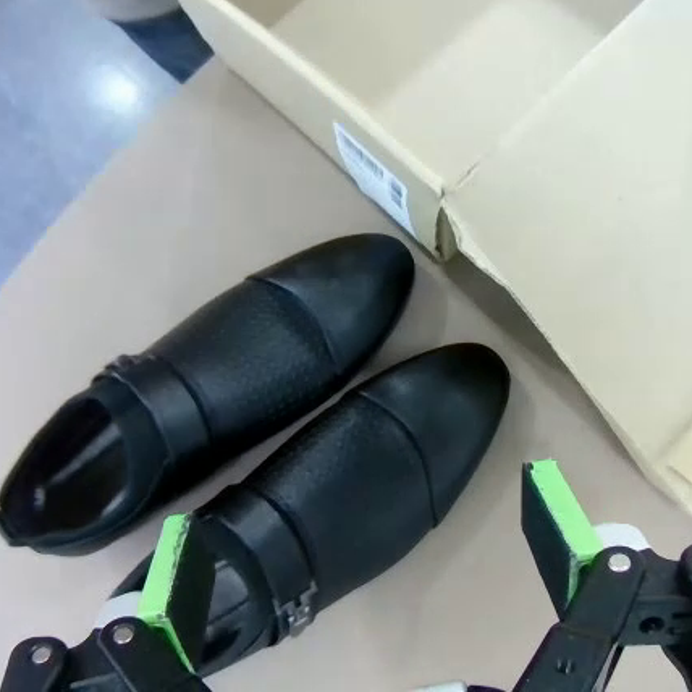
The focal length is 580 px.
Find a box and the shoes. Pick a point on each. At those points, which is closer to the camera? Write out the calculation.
Box: at (448, 29), depth ~ 35.1 cm
Shoes: at (249, 364), depth ~ 29.4 cm
Depths: 29.4 < 35.1
Closer to the camera: shoes
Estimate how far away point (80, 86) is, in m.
1.46
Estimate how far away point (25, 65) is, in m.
1.51
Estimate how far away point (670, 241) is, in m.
0.25
